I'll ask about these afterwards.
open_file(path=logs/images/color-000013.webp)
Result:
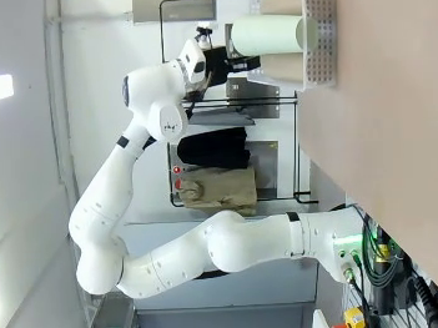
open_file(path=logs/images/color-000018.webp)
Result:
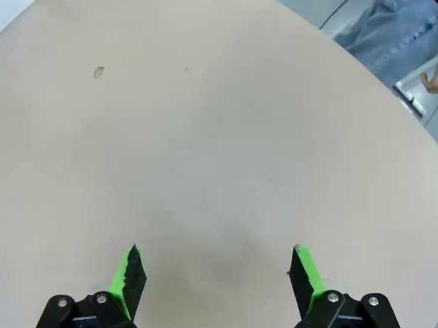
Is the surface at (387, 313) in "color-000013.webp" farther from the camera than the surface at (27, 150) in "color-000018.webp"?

yes

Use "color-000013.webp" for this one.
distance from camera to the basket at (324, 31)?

80 cm

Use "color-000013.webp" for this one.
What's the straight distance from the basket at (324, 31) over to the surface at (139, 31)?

354 cm

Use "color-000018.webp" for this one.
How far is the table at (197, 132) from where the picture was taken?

27 cm

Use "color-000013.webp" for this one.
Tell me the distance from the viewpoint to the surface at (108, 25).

405 cm

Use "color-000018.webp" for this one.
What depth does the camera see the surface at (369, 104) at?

32 cm

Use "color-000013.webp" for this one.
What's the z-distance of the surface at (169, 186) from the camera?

439 cm

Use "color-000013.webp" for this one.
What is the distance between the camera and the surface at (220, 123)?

430 cm

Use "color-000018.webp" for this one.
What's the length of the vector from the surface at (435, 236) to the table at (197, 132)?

37 cm

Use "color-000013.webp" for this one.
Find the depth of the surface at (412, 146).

52 cm

